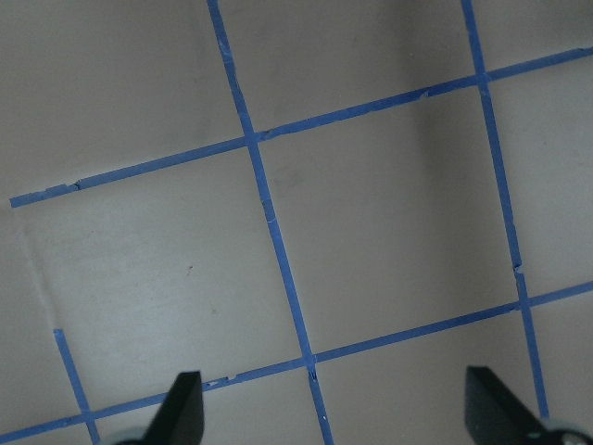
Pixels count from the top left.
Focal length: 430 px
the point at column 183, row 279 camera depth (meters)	0.449
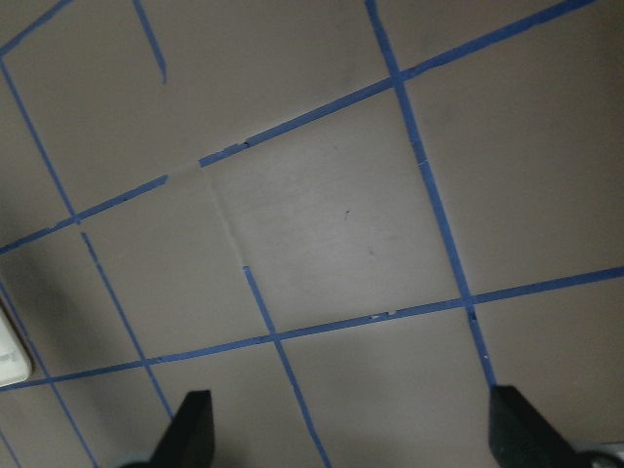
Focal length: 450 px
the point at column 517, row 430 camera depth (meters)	0.124
